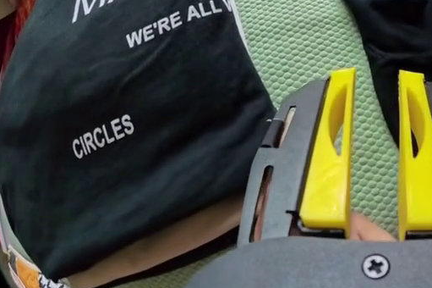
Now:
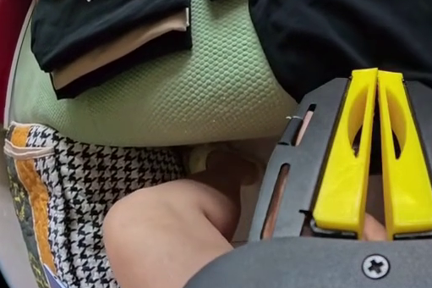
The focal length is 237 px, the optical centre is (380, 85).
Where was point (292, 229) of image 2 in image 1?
on the gripper
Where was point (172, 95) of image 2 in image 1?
hidden
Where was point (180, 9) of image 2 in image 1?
hidden
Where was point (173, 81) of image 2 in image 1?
hidden
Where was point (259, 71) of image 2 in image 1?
hidden
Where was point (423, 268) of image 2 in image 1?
on the gripper
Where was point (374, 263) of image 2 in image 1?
on the gripper
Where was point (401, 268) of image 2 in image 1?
on the gripper
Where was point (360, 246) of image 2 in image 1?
on the gripper
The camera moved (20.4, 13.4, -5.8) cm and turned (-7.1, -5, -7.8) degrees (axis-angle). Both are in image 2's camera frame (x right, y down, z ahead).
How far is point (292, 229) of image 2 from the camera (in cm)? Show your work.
Match in image 1: it moves with the camera, so can't triangulate
Depth ~ 5.8 cm
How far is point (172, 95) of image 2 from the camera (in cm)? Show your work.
Match in image 1: hidden, so can't triangulate
Depth ~ 26.0 cm
